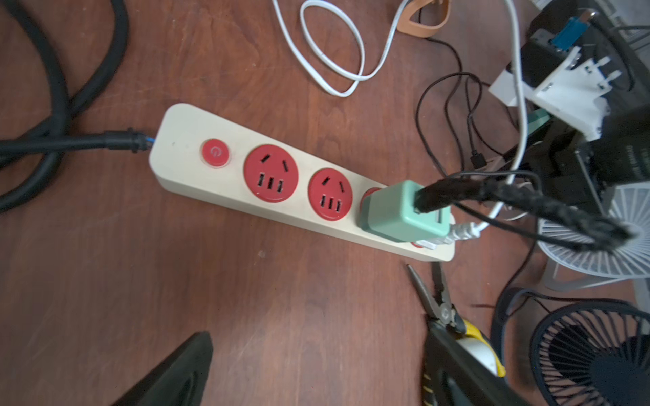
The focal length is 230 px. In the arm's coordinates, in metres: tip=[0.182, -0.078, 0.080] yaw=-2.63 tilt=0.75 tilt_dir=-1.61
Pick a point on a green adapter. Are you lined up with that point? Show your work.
Green adapter: at (400, 210)
Spot straight below the gripper: (274, 300)
Offset right in the image ≈ 0.055 m
Offset up in the image ≈ 0.054 m
Image right, in the arm's axes = (cos(yaw), sin(yaw)) = (cos(-2.63), sin(-2.63)) = (-0.872, -0.490)
Image up, in the arm's axes = (-sin(yaw), cos(yaw)) = (0.490, -0.872)
Move = offset right · image right + offset up · image up = 0.055 · (-0.872, -0.490) + 0.054 · (0.490, -0.872) = (-0.022, -0.074) m
New position = tip + move = (0.182, -0.078) + (-0.022, -0.074) = (0.160, -0.152) m
Distance to move = √((-0.022)² + (-0.074)²) = 0.077 m
Lined up (within 0.02 m)? 0.077 ≥ 0.02, so no
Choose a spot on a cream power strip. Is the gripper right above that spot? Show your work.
Cream power strip: at (183, 140)
Spot straight below the gripper: (274, 300)
Offset right in the image ≈ -0.061 m
Offset up in the image ≈ 0.090 m
Image right, in the arm's axes = (cos(yaw), sin(yaw)) = (cos(-2.63), sin(-2.63)) = (-0.872, -0.490)
Image up, in the arm's axes = (-sin(yaw), cos(yaw)) = (0.490, -0.872)
Move = offset right · image right + offset up · image up = -0.061 · (-0.872, -0.490) + 0.090 · (0.490, -0.872) = (0.097, -0.049) m
New position = tip + move = (0.182, -0.078) + (0.097, -0.049) = (0.279, -0.127) m
Distance to move = √(0.097² + (-0.049)²) = 0.109 m
Lined up (within 0.02 m)? 0.109 ≥ 0.02, so no
